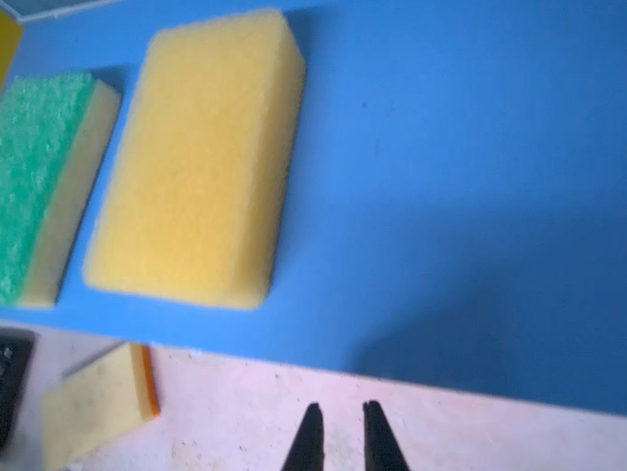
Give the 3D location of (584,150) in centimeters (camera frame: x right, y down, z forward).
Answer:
(8.9, -2.6, 9.4)

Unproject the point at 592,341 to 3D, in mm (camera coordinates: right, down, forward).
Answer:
(81, 29, 82)

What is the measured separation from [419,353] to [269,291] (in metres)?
0.06

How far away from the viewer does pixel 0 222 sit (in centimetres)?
17.0

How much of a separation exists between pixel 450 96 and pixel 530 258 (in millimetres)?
64

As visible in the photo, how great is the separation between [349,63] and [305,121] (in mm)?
32

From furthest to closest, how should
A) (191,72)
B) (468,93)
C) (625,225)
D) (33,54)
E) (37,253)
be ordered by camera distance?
(33,54), (37,253), (191,72), (468,93), (625,225)

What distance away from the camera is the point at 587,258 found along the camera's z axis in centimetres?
8.6

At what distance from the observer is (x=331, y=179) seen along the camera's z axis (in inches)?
5.01

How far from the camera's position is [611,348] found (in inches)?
3.14

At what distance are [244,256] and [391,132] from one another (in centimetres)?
7.3

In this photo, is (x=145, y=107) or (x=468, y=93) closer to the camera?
(x=468, y=93)

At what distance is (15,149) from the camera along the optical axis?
182 mm

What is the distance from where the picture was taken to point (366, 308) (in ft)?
0.35

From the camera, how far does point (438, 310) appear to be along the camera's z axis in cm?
9.9

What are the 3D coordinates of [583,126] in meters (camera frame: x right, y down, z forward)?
(0.091, -0.034, 0.096)

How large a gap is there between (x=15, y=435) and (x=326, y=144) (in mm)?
464

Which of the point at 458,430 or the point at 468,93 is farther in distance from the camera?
the point at 458,430

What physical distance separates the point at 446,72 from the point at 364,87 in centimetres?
3.4

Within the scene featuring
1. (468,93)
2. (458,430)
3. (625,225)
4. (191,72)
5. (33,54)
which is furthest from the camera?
(33,54)

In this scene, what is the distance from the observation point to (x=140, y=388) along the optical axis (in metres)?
0.29

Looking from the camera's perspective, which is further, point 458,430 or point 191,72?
point 458,430

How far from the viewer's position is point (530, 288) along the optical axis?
0.09m
